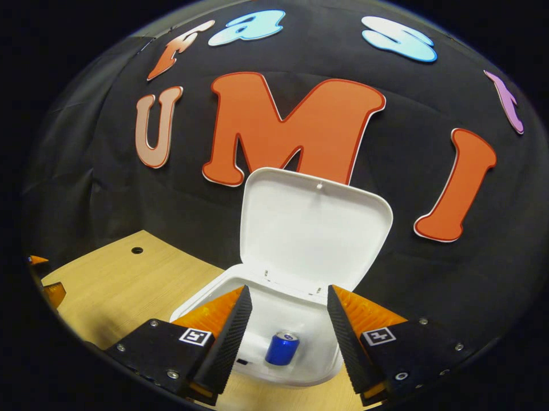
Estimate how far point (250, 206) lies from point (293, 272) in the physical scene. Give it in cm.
around 12.8 cm
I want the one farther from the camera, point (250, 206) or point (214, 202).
point (214, 202)
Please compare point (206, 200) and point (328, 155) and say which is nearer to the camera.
point (328, 155)
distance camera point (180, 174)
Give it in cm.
around 45.6 cm
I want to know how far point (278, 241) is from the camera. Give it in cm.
around 25.5 cm
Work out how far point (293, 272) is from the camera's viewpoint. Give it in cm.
around 26.1 cm
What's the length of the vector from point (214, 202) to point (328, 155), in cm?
around 30.5 cm
